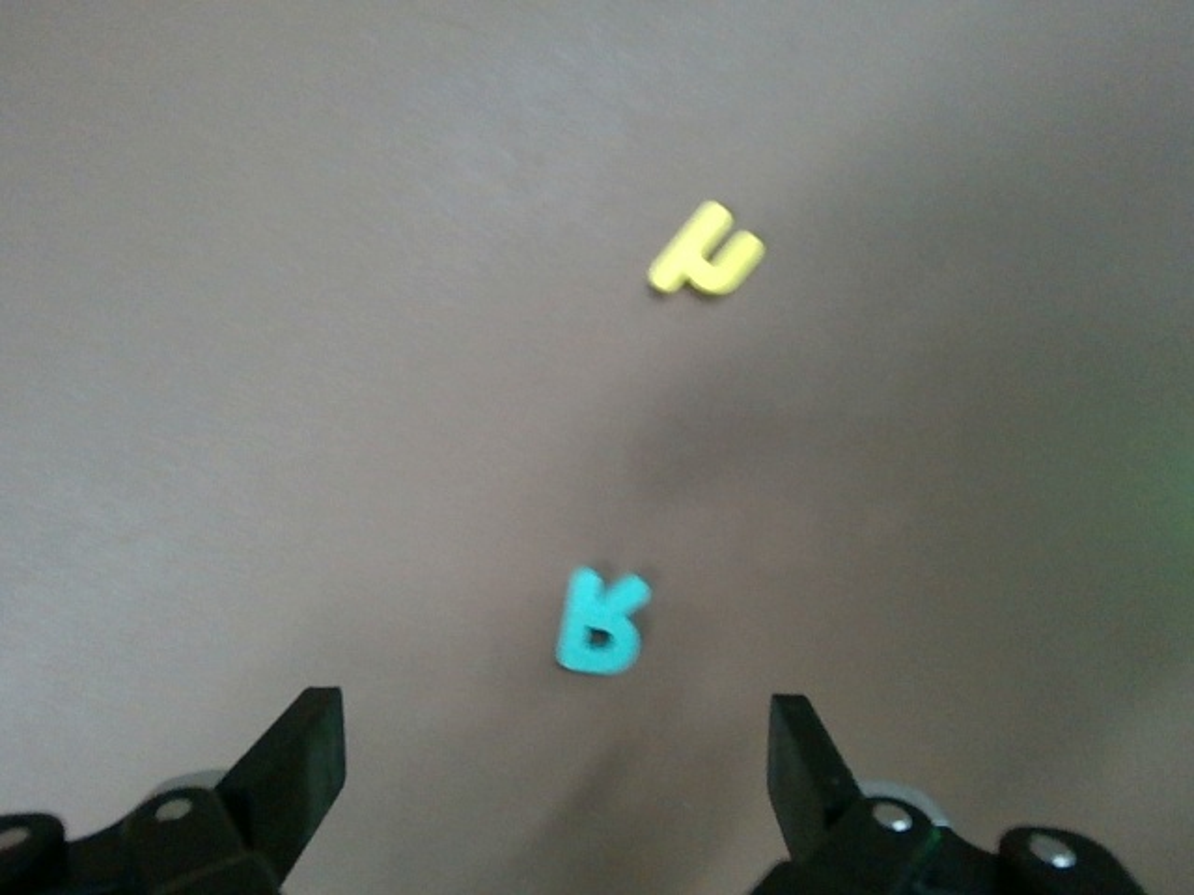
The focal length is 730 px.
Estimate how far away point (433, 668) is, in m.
0.244
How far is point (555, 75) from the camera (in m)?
0.231
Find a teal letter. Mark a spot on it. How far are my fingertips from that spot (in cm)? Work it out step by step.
Where the fingertips would meet: at (557, 728), depth ≈ 16.4 cm
Teal letter: at (599, 621), depth ≈ 24.0 cm
Forward = object depth - fingertip depth = 24.0 - 16.4 = 7.6 cm
Right of the fingertips ≈ 0.9 cm
Down from the fingertips ≈ -0.7 cm
Total distance = √(forward² + right² + down²) = √(7.6² + 0.9² + (-0.7)²) = 7.7 cm
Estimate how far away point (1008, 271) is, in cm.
25.5
